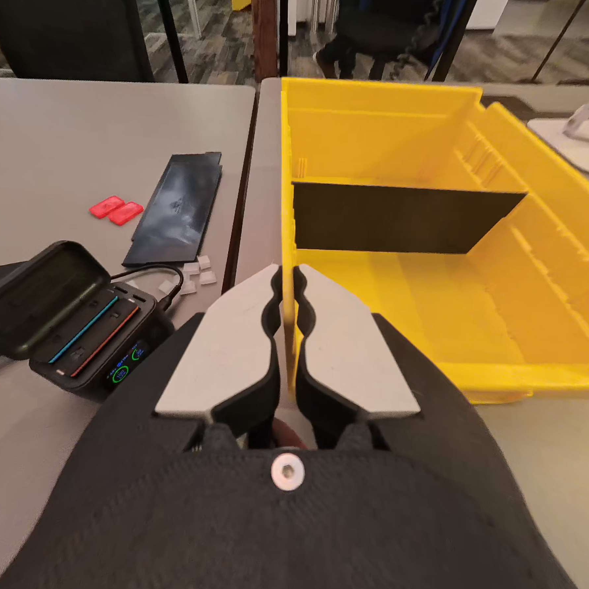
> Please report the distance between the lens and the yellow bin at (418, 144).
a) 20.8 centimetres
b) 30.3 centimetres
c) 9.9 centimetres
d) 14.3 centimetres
b)
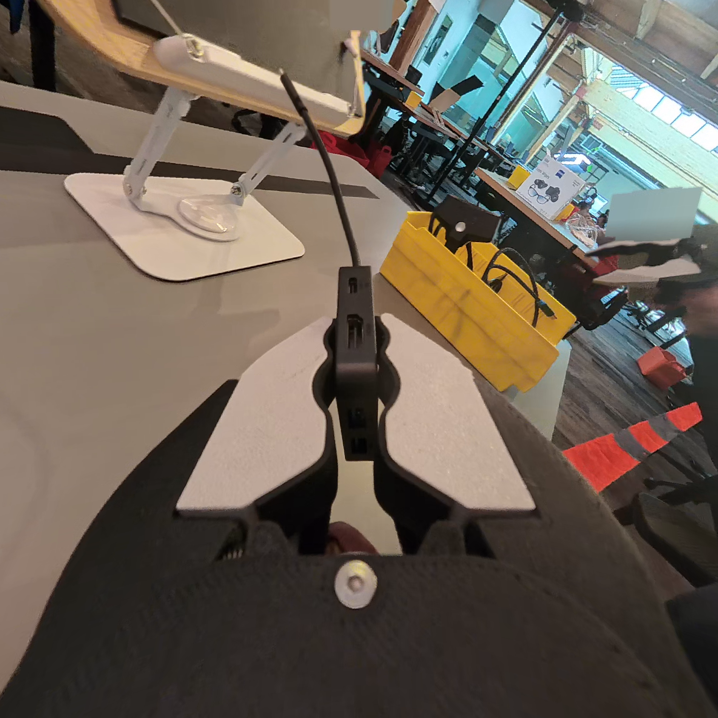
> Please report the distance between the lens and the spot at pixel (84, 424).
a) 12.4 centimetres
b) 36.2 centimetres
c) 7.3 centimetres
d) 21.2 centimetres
d)
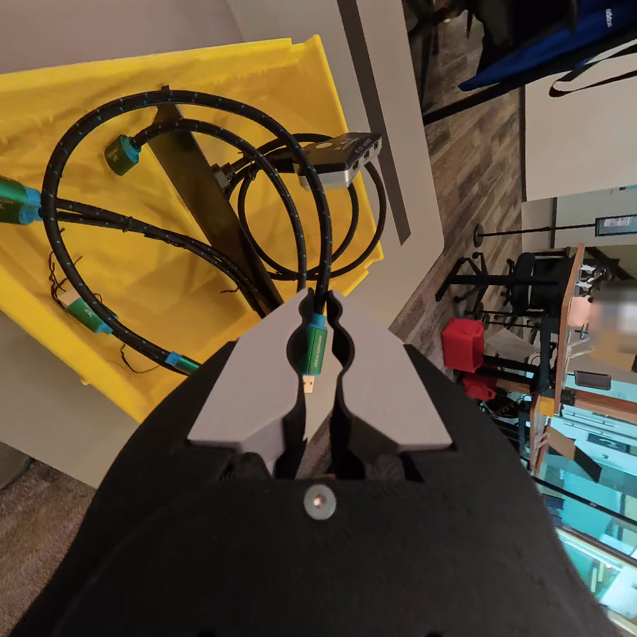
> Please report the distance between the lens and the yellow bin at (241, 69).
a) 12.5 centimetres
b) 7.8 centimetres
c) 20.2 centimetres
c)
